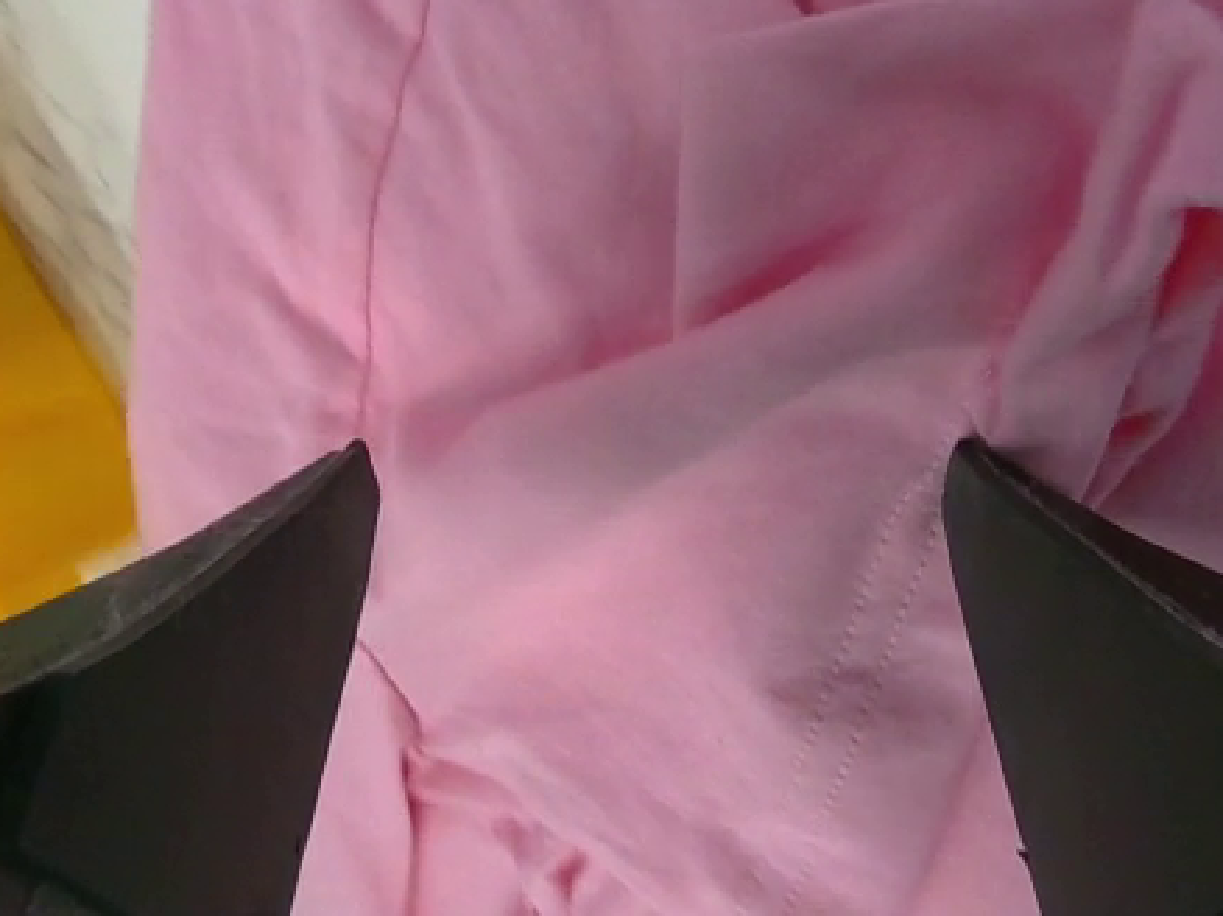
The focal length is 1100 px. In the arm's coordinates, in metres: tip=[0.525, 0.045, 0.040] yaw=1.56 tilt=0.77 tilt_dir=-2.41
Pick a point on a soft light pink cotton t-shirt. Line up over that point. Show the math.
Soft light pink cotton t-shirt: pixel (713, 87)
Spot straight below the gripper: (714, 441)
Gap right in the image ≈ -0.001 m
Gap up in the image ≈ 0.051 m
Image right, in the arm's axes = (cos(yaw), sin(yaw)) = (cos(1.56), sin(1.56)) = (0.011, 1.000)
Image up, in the arm's axes = (-sin(yaw), cos(yaw)) = (-1.000, 0.011)
Move = gap right × image right + gap up × image up = -0.001 × (0.011, 1.000) + 0.051 × (-1.000, 0.011) = (-0.051, 0.000) m
Target = tip + move = (0.525, 0.045) + (-0.051, 0.000) = (0.474, 0.045) m
Length of the move = √((-0.051)² + 0.000²) = 0.051 m
Lined up already (within 0.02 m)? 0.051 ≥ 0.02, so no
